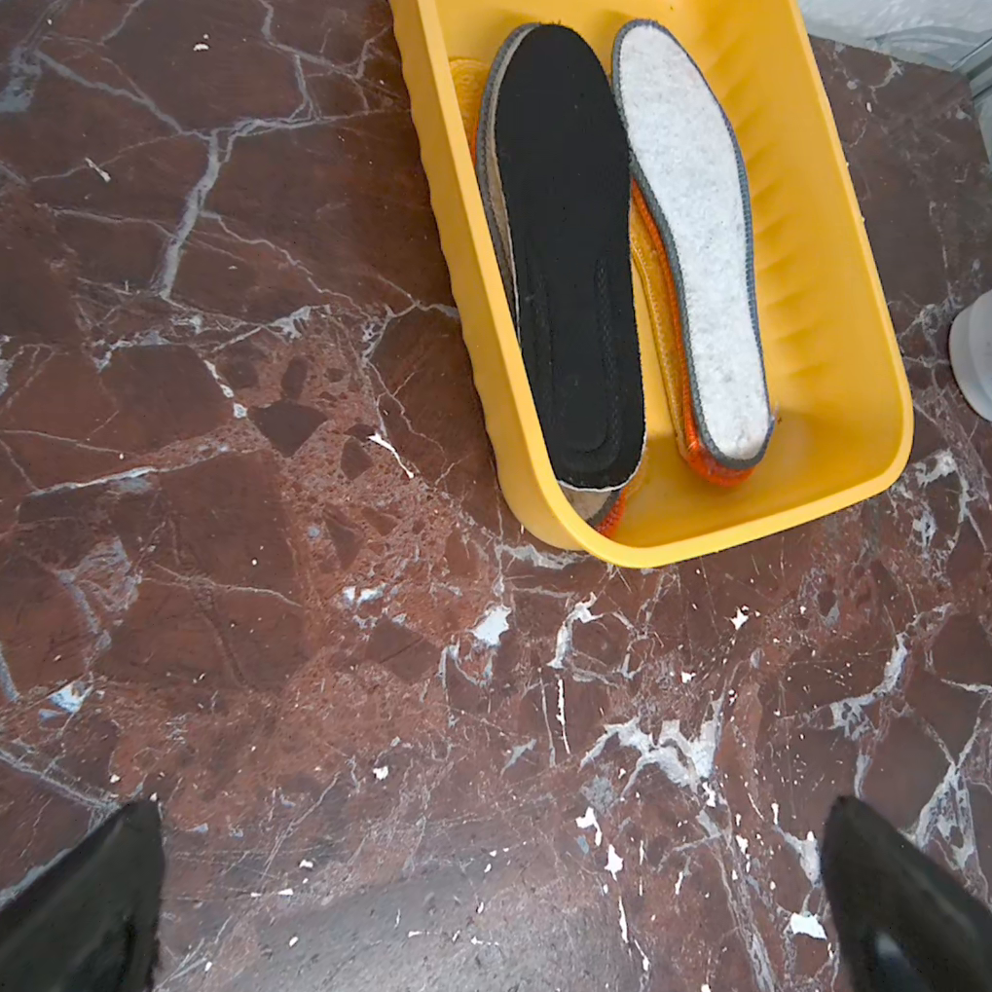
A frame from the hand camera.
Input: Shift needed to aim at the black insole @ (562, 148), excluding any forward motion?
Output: right 34mm, then up 71mm
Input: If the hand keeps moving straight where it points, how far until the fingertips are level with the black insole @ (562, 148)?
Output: approximately 310mm
